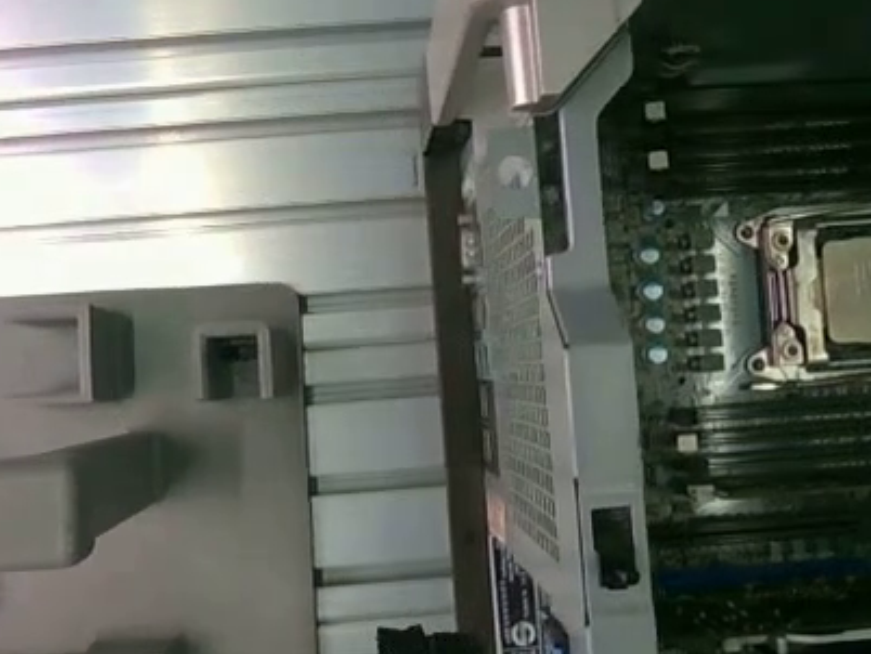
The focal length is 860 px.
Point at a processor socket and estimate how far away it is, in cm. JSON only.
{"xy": [861, 280], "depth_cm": 35.6}
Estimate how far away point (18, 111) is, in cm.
37.7
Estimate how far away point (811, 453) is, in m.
0.358
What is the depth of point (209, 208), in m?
0.377
